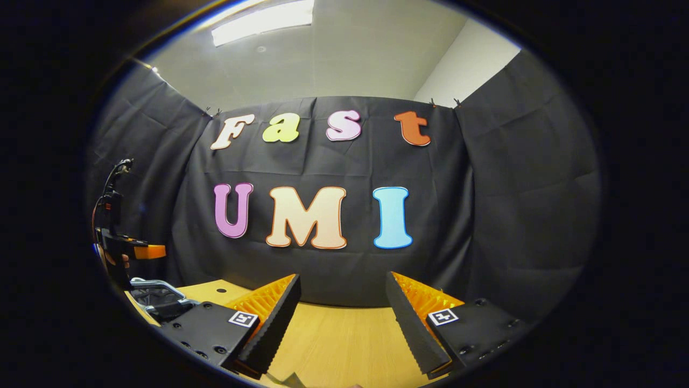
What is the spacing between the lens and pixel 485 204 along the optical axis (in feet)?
2.064

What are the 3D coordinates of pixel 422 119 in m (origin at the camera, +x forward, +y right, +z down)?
(0.838, 0.458, -0.526)

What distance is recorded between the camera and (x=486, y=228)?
596mm

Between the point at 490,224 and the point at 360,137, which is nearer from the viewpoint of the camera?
the point at 490,224

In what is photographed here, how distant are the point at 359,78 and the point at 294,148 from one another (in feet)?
5.321

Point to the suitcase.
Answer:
(156, 299)

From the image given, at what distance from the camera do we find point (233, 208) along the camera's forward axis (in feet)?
2.456

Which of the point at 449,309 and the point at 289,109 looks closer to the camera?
the point at 449,309

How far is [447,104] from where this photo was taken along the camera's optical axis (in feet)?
3.533

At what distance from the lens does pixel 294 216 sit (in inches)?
29.01

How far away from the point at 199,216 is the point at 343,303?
3.154 feet

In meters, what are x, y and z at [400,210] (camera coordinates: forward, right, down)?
(0.731, 0.249, 0.060)

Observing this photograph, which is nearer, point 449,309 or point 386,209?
point 449,309

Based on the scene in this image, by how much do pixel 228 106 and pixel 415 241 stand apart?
323.4cm

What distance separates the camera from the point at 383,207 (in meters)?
0.740

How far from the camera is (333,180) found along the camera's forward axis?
77.9 cm

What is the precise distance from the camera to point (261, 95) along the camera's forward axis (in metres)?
1.825

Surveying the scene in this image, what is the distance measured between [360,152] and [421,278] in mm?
752
